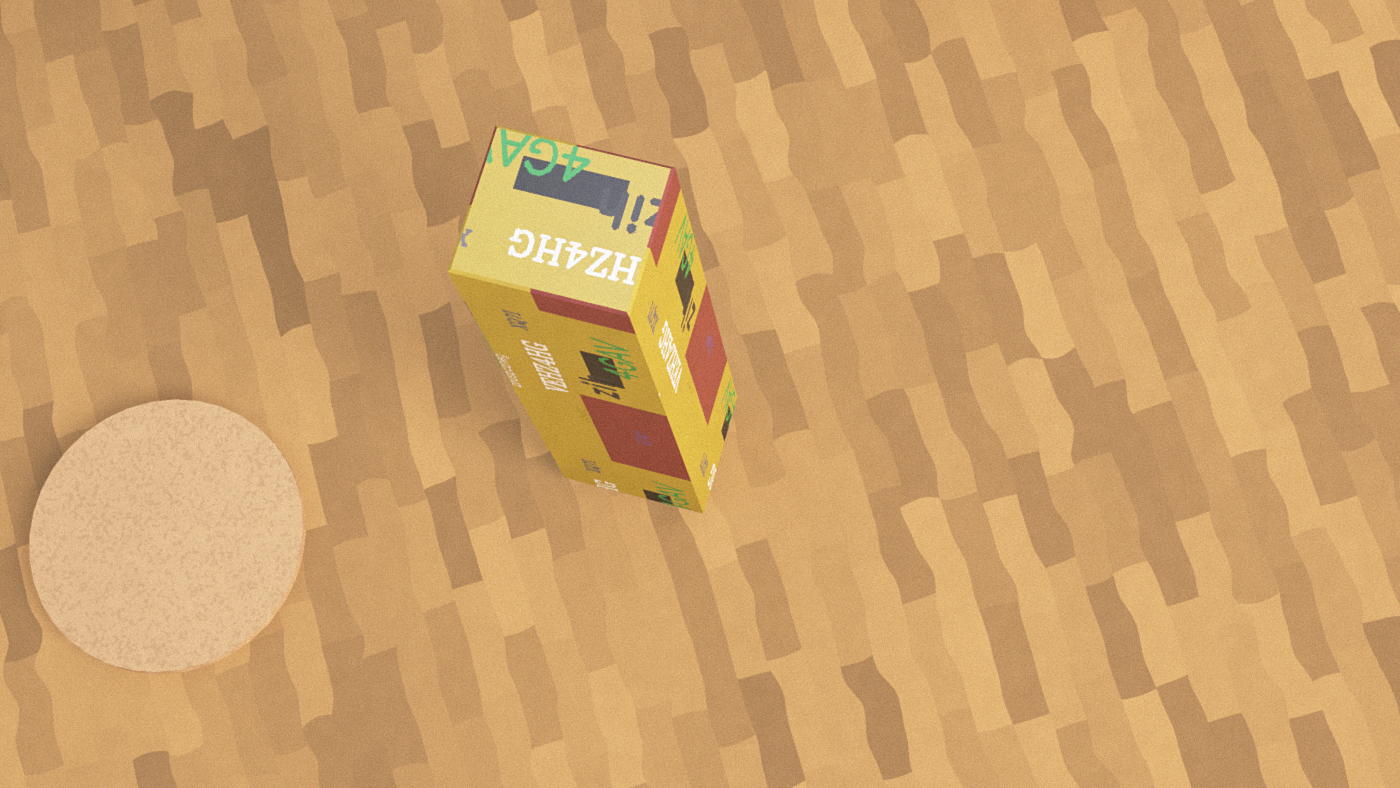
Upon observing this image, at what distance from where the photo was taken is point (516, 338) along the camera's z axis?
0.625m

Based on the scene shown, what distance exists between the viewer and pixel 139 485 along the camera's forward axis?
0.777 m

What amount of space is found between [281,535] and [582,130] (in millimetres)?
162

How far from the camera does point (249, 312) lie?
0.795 meters

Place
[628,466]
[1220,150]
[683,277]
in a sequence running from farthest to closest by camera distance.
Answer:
1. [1220,150]
2. [628,466]
3. [683,277]

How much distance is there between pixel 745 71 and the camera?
803 mm

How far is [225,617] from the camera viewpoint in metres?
0.762

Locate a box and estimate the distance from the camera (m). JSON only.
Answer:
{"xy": [599, 314], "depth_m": 0.583}

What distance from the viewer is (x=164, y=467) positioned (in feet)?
2.553

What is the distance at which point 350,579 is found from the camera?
0.766 m

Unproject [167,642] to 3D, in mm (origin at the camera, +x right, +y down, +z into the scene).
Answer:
(-164, 76, 762)

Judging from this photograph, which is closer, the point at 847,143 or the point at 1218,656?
the point at 1218,656

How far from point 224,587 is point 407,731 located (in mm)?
73

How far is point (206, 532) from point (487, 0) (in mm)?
198

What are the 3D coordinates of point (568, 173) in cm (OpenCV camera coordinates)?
(-3.1, -5.2, 58.8)

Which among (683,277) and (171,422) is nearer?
(683,277)

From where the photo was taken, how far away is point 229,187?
80.8 centimetres

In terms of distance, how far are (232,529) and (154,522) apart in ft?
0.083
